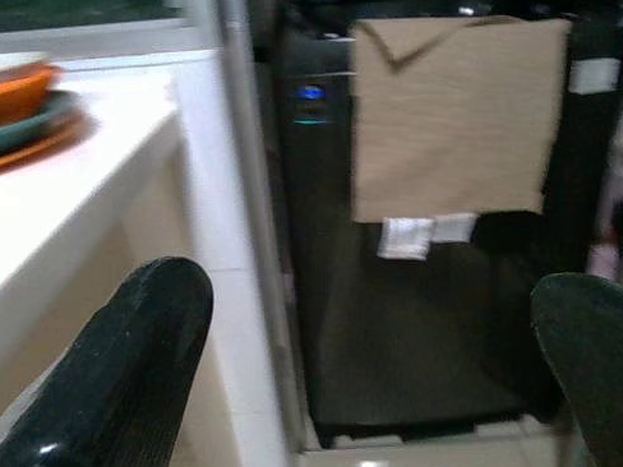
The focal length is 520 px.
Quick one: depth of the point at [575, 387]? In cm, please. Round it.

9

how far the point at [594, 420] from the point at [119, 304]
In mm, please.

77

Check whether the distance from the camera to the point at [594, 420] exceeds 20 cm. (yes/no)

no

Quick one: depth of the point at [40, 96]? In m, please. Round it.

0.47

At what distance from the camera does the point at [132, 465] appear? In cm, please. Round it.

7

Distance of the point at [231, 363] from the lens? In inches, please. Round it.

31

